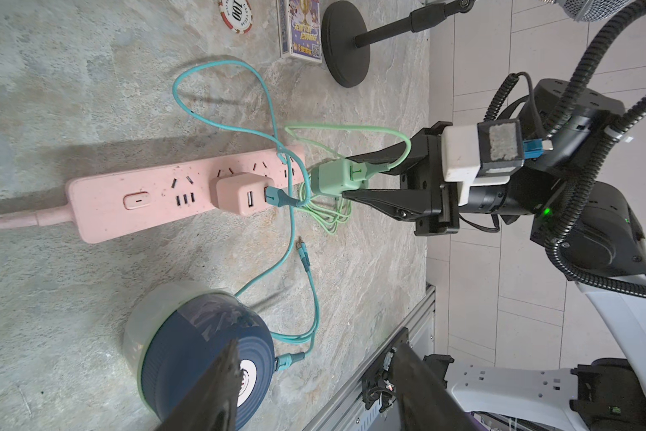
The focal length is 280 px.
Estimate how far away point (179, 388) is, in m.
0.171
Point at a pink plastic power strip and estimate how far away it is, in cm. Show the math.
Location: (118, 203)
Edge pixels: (102, 174), (112, 237)
Apparent size = √((112 − 102)² + (237 − 174)²) = 64 px
Physical size ≈ 4.3 cm
Distance from the camera = focal length × physical size / apparent size = 280 × 4.3 / 64 = 18.8 cm
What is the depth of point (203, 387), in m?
0.072
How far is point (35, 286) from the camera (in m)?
0.192
